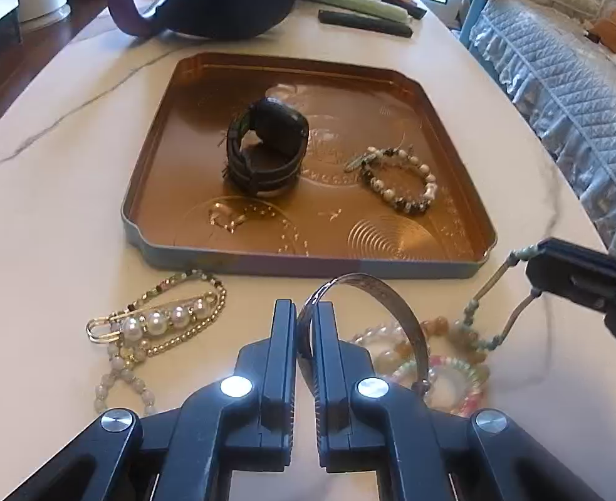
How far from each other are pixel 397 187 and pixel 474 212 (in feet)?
0.213

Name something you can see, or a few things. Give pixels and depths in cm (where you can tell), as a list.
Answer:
- black-and-white bead bracelet (400,177)
- copper tray (175,137): 28.6 cm
- silver bangle (366,287)
- strand (479,325)
- remote control (366,24): 50.4 cm
- dark watch (266,146): 29.2 cm

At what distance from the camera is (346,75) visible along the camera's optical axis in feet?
1.258

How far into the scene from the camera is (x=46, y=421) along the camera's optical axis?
0.147 m

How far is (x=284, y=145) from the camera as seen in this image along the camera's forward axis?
0.282 metres

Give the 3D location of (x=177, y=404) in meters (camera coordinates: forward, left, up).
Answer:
(0.172, 0.063, -0.077)

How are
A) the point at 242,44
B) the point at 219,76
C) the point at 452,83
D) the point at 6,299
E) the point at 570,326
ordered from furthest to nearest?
the point at 452,83
the point at 242,44
the point at 219,76
the point at 570,326
the point at 6,299

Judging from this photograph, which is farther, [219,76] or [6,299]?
[219,76]

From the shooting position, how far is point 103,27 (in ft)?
1.309

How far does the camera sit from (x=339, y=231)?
257 mm

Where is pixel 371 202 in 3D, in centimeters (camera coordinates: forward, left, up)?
(27.9, -4.7, 3.5)

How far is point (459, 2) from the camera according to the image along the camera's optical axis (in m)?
1.841

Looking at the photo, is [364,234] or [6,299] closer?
[6,299]

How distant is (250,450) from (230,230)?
0.593 ft

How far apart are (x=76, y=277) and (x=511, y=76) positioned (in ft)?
4.743

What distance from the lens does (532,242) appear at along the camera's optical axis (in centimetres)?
28.7

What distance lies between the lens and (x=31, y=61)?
1033mm

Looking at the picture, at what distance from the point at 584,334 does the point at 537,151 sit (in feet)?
0.789
